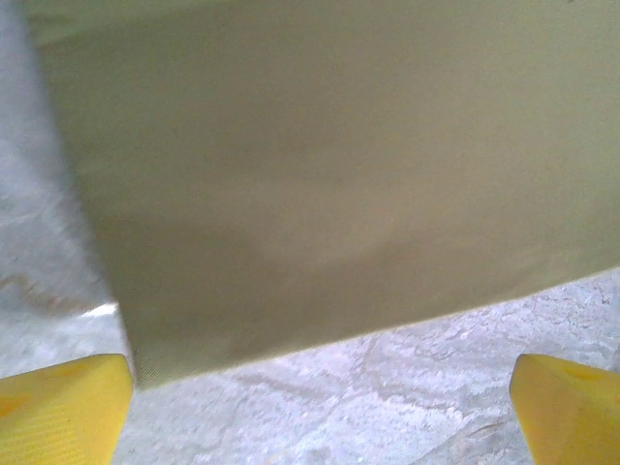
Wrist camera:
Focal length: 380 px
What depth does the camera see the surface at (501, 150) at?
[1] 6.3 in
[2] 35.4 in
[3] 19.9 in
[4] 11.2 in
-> [1]
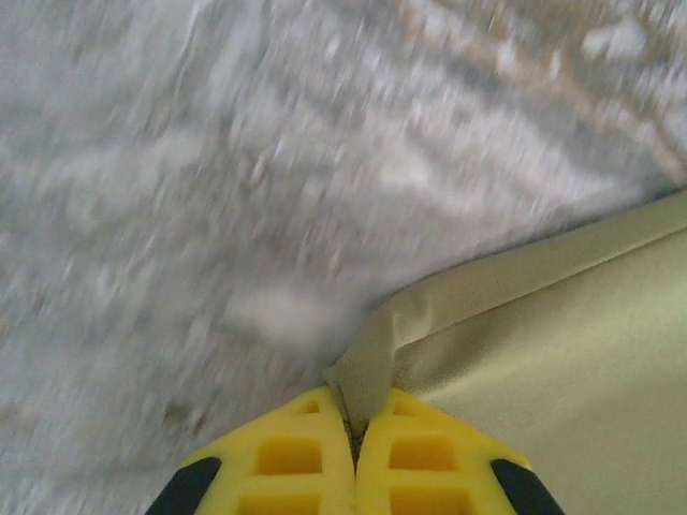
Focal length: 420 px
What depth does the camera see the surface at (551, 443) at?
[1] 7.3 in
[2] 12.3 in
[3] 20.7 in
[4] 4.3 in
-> [4]
